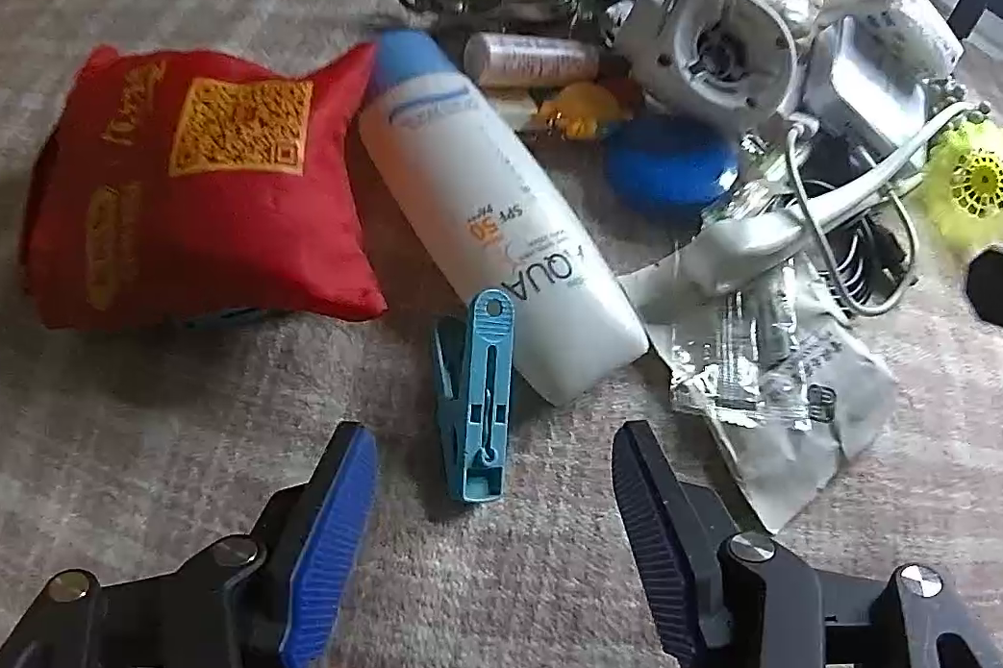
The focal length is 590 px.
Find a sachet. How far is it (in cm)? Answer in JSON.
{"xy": [777, 388], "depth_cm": 17.0}
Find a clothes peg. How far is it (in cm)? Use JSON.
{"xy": [474, 398], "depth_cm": 14.7}
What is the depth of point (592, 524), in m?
0.15
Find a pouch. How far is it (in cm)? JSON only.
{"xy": [200, 186], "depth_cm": 13.0}
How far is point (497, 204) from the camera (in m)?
0.17
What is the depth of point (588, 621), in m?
0.14
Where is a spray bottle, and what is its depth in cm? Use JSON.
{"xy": [498, 215], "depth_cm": 17.0}
